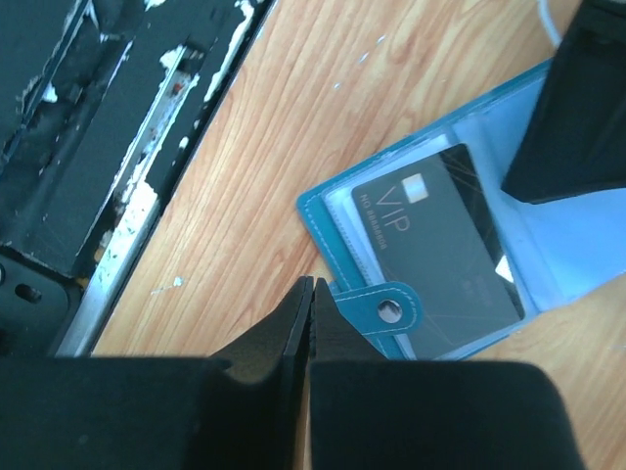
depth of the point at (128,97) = 0.179 m
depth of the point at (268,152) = 0.184 m
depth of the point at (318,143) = 0.184 m
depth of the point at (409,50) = 0.181 m
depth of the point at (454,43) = 0.182 m
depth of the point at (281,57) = 0.179 m
